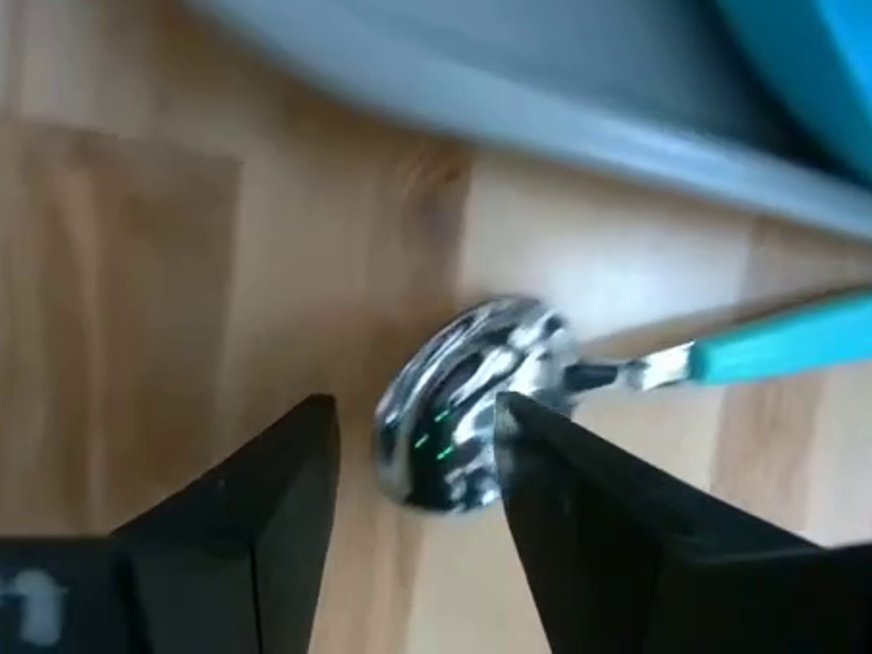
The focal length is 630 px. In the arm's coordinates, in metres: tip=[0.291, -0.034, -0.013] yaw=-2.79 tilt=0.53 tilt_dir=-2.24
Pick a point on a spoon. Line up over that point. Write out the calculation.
Spoon: at (481, 402)
Going straight down, the gripper lands at: (417, 422)
Offset right in the image ~ 0.007 m
Offset up in the image ~ 0.005 m
Image right, in the arm's axes = (cos(yaw), sin(yaw)) = (cos(-2.79), sin(-2.79)) = (-0.939, -0.344)
Image up, in the arm's axes = (-sin(yaw), cos(yaw)) = (0.344, -0.939)
Move = offset right * image right + offset up * image up = 0.007 * (-0.939, -0.344) + 0.005 * (0.344, -0.939) = (-0.005, -0.007) m
Target = tip + move = (0.291, -0.034) + (-0.005, -0.007) = (0.286, -0.041) m
Distance to move = sqrt((-0.005)**2 + (-0.007)**2) = 0.009 m
Lined up before moving (within 0.02 m)? 0.009 < 0.02, so yes
